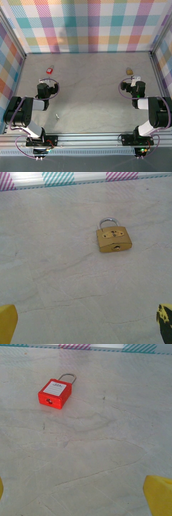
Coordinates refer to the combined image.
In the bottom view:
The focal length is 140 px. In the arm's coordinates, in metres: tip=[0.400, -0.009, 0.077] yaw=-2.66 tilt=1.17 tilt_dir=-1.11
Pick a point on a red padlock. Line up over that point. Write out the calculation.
Red padlock: at (54, 393)
Spot straight below the gripper: (70, 505)
Error right in the picture ≈ -0.024 m
Error up in the picture ≈ 0.147 m
Picture right, in the arm's axes = (cos(yaw), sin(yaw)) = (cos(-2.66), sin(-2.66)) = (-0.886, -0.463)
Picture up, in the arm's axes = (-sin(yaw), cos(yaw)) = (0.463, -0.886)
Move = error right · picture right + error up · picture up = -0.024 · (-0.886, -0.463) + 0.147 · (0.463, -0.886) = (0.089, -0.119) m
New position = tip + move = (0.400, -0.009) + (0.089, -0.119) = (0.489, -0.128) m
Distance to move = √(0.089² + (-0.119)²) = 0.149 m
Lined up before moving (within 0.02 m)? 0.149 ≥ 0.02, so no
